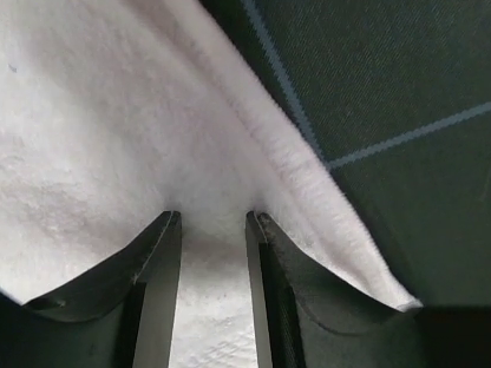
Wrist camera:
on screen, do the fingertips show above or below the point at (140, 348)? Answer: above
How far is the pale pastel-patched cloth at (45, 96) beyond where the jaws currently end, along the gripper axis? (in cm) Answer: 1.7 centimetres
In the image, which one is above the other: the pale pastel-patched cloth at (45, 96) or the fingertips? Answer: the pale pastel-patched cloth at (45, 96)
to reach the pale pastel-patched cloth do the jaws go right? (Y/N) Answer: N
